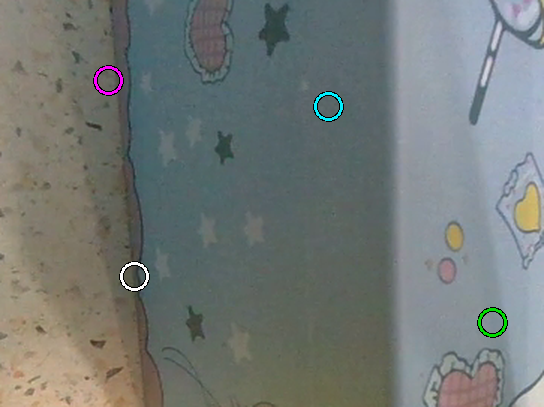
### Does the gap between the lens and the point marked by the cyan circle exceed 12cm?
no

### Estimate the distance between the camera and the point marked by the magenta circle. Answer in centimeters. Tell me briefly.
Somewhere near 12.0cm.

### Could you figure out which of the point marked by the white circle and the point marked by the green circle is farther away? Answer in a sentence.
The point marked by the white circle is deeper.

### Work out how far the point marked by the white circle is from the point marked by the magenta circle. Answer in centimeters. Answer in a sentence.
It comes to 4.0cm.

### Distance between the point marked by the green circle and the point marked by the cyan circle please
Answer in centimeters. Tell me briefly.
Straight line: 3.6cm.

